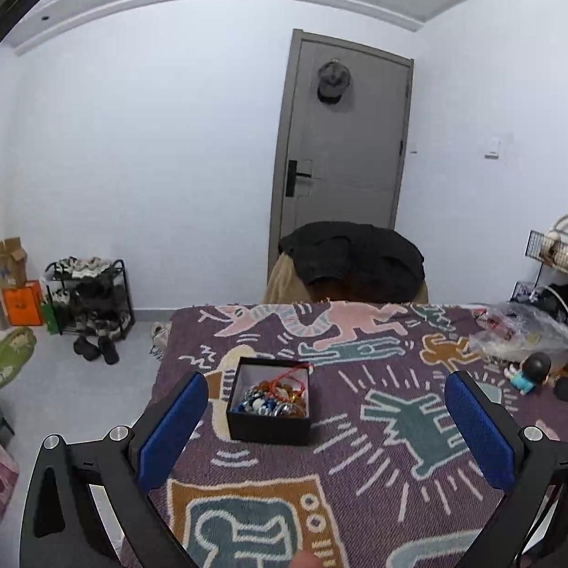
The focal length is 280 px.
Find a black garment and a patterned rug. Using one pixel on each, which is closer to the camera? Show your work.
Black garment: at (355, 260), depth ≈ 89.9 cm
Patterned rug: at (368, 485), depth ≈ 28.1 cm
Compare the depths: 28.1 < 89.9
Closer: patterned rug
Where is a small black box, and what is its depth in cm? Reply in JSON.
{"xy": [270, 426], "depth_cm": 31.2}
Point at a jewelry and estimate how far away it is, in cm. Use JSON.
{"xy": [272, 400], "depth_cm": 37.2}
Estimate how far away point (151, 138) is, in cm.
132.4
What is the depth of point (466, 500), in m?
0.250
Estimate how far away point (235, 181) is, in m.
1.606
